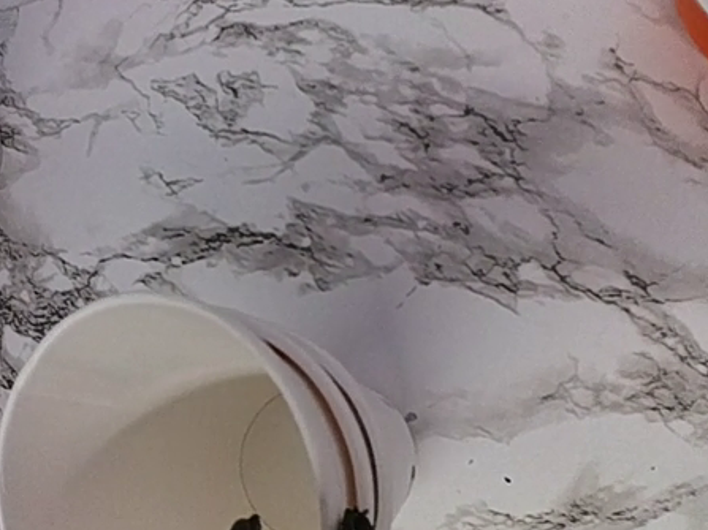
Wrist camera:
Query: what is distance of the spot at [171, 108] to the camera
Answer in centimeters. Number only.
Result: 28.2
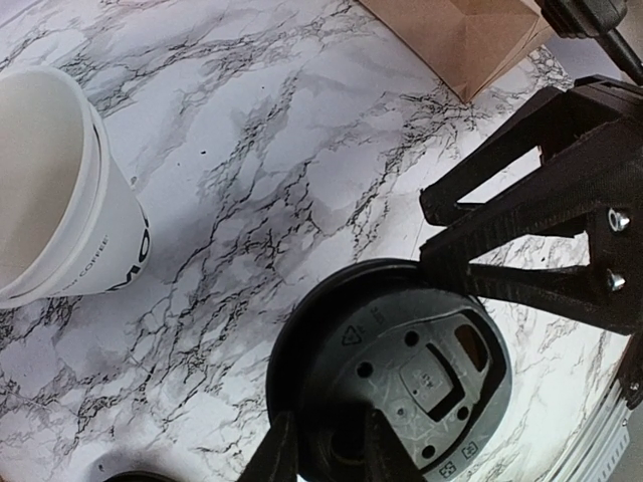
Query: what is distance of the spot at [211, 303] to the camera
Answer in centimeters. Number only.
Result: 20.1
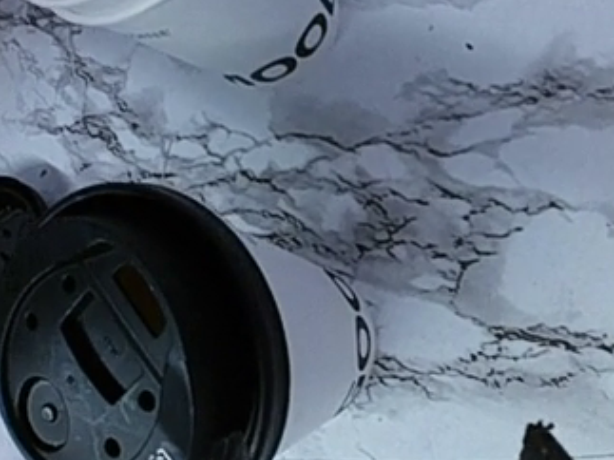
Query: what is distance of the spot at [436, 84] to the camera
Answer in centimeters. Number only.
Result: 25.5
